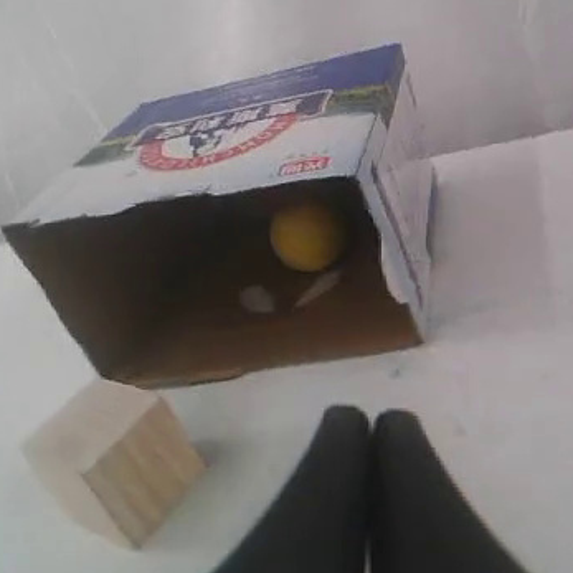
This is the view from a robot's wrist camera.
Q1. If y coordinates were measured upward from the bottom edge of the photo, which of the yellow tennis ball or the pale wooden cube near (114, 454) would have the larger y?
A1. The yellow tennis ball.

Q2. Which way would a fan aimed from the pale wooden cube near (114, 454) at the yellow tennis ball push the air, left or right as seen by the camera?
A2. Right.

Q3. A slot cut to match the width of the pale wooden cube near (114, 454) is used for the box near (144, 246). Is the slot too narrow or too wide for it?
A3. Too narrow.

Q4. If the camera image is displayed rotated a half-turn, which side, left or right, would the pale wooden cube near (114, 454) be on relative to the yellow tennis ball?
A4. Right.

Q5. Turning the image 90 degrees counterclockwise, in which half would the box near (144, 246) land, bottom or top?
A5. Bottom.

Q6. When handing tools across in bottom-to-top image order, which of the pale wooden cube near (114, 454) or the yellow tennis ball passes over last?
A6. The yellow tennis ball.

